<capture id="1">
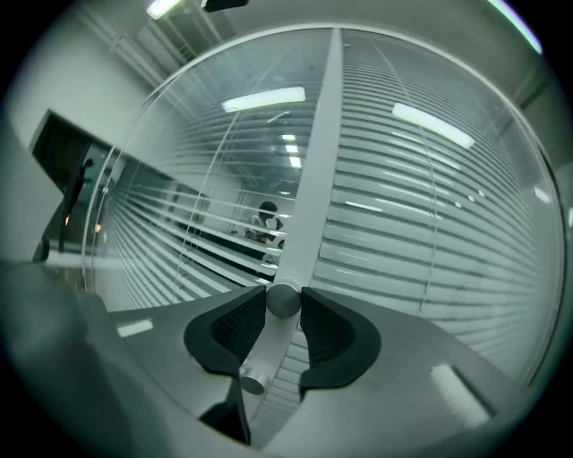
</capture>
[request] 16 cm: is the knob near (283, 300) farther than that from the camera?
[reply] no
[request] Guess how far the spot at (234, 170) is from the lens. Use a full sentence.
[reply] The estimated depth of the spot at (234, 170) from the camera is 19.3 cm.
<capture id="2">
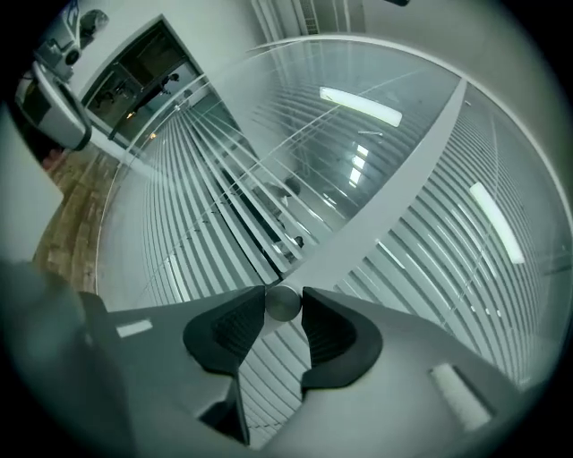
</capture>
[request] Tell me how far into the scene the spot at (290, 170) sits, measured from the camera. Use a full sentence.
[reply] Looking through the camera, the spot at (290, 170) is about 18.8 cm away.
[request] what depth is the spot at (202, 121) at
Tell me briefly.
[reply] The spot at (202, 121) sits 33.3 cm from the camera.
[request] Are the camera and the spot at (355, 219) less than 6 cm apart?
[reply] no
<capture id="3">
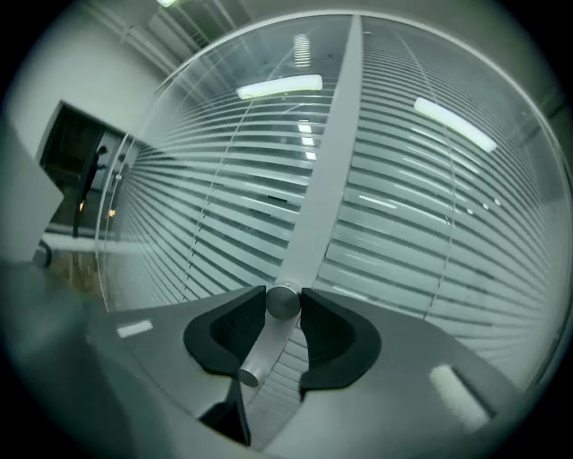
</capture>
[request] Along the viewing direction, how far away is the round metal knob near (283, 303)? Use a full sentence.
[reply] The picture puts the round metal knob near (283, 303) at a depth of 10.5 cm.
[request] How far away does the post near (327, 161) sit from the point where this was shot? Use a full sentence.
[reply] The distance from the camera to the post near (327, 161) is 12.6 cm.
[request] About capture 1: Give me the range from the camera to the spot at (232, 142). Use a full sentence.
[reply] The z-distance from the camera to the spot at (232, 142) is 20.7 cm.
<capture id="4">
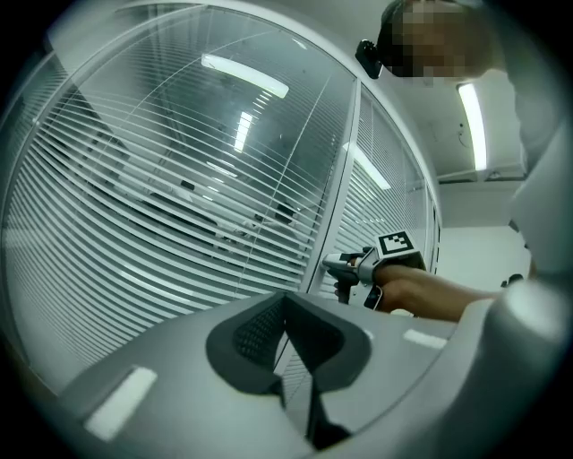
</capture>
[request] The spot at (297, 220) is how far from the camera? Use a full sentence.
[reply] From the viewpoint of this photo, the spot at (297, 220) is 33.2 cm away.
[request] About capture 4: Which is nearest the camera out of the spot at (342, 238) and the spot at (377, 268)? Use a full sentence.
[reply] Between the spot at (342, 238) and the spot at (377, 268), the one closer to the camera is the spot at (377, 268).
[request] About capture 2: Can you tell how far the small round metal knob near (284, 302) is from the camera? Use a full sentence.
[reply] By my estimate, the small round metal knob near (284, 302) is 11.6 cm from the camera.
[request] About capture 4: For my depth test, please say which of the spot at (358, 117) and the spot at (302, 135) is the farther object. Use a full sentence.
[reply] From the camera's viewpoint, the farther of the spot at (358, 117) and the spot at (302, 135) is the spot at (358, 117).
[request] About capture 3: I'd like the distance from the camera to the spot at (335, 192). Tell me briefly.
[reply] The depth of the spot at (335, 192) is 12.0 cm.
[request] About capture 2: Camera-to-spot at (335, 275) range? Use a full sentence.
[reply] The spot at (335, 275) appears at a camera distance of 10.8 cm.
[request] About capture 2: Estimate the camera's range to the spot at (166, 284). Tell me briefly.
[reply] The depth of the spot at (166, 284) is 19.0 cm.
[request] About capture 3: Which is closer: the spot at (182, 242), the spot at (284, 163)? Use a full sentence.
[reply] Of the two, the spot at (182, 242) and the spot at (284, 163), the one nearest the camera is the spot at (284, 163).
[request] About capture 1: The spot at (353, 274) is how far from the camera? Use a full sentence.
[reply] From where the picture was taken, the spot at (353, 274) is about 13.0 cm away.
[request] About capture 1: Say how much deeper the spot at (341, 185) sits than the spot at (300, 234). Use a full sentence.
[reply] Relative to the spot at (300, 234), the spot at (341, 185) is further back by 2.5 cm.
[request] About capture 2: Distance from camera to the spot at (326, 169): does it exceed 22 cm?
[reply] no
